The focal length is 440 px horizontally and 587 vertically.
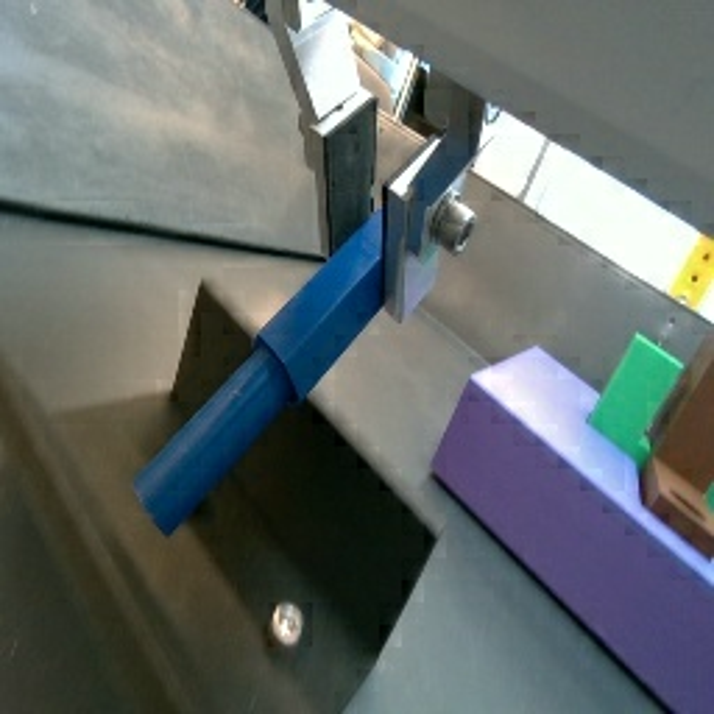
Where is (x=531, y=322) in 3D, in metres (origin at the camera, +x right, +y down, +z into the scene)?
(0.214, -0.030, 0.510)

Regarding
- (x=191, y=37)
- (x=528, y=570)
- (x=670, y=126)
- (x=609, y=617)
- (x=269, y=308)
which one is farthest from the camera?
(x=191, y=37)

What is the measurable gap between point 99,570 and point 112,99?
0.306m

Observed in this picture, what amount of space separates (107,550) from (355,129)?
0.390 feet

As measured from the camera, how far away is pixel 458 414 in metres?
0.253

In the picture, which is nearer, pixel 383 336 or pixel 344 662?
pixel 344 662

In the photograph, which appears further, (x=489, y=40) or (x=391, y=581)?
(x=391, y=581)

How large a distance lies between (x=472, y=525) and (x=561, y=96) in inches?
8.37

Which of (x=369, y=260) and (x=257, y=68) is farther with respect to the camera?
(x=257, y=68)

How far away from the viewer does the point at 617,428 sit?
297 millimetres

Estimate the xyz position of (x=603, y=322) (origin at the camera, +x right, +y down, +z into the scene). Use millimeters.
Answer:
(283, -29, 481)

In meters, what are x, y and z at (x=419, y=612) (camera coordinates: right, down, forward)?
(0.029, 0.079, 0.179)

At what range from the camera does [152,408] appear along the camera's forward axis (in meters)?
0.178

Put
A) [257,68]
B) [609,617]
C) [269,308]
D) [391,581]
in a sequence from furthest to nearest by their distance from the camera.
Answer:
[257,68] → [269,308] → [609,617] → [391,581]

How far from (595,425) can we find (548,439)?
0.099 m

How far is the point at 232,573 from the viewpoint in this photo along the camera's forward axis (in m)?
0.140

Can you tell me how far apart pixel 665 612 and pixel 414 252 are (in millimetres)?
189

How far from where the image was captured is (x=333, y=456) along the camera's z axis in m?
0.148

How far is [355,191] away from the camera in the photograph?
0.147 m

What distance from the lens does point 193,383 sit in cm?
18.4

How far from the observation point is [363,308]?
5.58 inches

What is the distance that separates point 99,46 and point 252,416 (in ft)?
0.978

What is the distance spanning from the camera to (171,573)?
13.0cm
